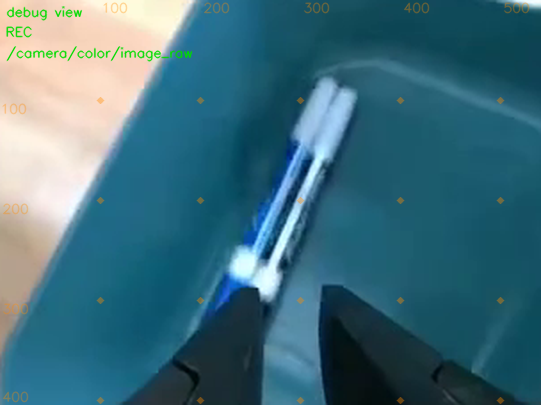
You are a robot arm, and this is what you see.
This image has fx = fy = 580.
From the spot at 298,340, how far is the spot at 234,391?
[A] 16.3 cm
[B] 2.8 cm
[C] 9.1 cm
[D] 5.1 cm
[A] 16.3 cm
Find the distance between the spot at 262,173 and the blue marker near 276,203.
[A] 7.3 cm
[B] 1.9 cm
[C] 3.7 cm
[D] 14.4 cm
[B] 1.9 cm
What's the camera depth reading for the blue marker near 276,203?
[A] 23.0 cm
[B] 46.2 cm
[A] 23.0 cm
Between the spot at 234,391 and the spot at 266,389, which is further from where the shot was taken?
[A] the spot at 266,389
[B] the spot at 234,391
[A] the spot at 266,389
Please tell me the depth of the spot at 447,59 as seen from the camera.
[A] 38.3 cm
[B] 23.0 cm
[B] 23.0 cm
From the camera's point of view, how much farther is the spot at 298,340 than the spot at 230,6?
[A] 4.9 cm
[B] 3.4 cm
[B] 3.4 cm
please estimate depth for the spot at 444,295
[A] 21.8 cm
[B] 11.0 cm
[A] 21.8 cm
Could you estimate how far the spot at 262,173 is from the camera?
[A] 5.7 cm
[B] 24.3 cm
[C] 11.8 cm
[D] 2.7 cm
[B] 24.3 cm
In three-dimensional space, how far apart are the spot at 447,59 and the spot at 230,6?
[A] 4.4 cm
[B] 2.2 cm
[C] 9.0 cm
[C] 9.0 cm
